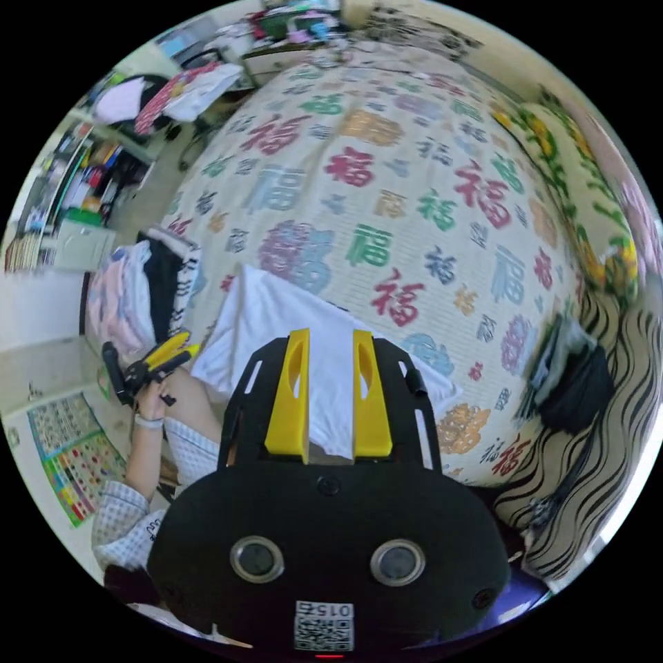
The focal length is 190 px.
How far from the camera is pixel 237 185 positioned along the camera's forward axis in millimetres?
445

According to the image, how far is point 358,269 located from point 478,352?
0.399 meters

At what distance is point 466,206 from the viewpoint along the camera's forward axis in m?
0.398

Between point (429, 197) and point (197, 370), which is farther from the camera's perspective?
point (197, 370)

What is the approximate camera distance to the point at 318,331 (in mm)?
474

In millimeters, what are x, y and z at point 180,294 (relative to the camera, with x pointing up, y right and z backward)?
(127, -443, -470)

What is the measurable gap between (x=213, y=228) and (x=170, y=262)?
162 millimetres

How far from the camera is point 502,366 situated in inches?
17.37

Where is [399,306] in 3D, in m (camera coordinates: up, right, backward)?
(0.075, 0.171, -0.450)

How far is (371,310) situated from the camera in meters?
0.457

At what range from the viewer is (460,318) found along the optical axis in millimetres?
437

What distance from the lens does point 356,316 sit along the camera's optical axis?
46.1 cm

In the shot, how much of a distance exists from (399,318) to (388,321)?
1.13 inches

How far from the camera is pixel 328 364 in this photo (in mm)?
481

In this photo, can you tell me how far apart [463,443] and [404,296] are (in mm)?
500

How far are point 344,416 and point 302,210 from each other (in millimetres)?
556

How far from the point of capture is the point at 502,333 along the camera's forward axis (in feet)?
1.411

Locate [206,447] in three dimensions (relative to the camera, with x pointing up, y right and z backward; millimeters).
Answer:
(-333, -369, -460)

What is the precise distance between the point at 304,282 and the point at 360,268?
141 mm
